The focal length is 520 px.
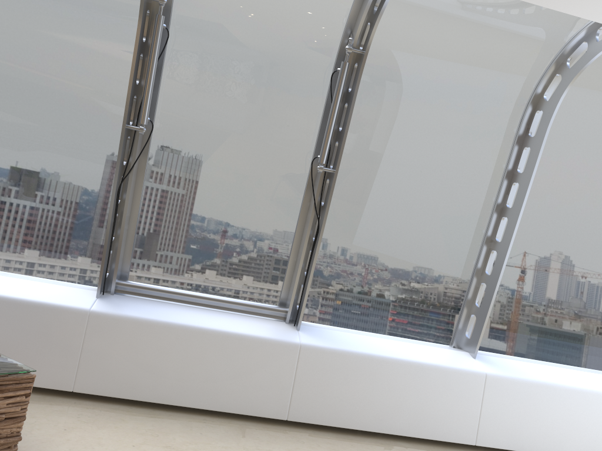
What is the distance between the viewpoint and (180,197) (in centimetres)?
410

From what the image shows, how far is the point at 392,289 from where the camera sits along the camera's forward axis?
450cm

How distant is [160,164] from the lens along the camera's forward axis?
13.2 ft

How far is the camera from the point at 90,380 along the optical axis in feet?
12.0

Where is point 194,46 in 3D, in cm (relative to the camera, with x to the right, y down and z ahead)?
(-79, -133, 385)

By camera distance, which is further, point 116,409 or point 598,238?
point 598,238

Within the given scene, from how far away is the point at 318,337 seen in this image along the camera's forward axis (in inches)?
162

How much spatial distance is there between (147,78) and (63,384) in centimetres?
221

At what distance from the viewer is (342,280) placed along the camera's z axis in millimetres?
4422

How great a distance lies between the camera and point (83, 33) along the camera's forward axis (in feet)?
12.3

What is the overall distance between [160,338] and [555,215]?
3.43 metres

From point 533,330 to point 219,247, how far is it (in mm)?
2936

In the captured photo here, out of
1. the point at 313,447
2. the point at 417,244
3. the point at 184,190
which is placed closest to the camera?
the point at 313,447

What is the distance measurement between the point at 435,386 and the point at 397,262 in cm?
104

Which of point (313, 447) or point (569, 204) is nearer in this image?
point (313, 447)

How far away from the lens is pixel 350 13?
3733mm

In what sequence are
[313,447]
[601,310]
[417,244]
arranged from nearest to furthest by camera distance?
[313,447], [417,244], [601,310]

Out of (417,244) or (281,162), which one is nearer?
(281,162)

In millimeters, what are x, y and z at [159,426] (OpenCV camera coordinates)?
(-937, 1325, 3441)

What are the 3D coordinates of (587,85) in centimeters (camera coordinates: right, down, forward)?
(227, -111, 414)

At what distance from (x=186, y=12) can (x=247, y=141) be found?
1015 millimetres

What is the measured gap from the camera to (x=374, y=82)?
406 centimetres

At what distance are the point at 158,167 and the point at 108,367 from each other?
1512 mm
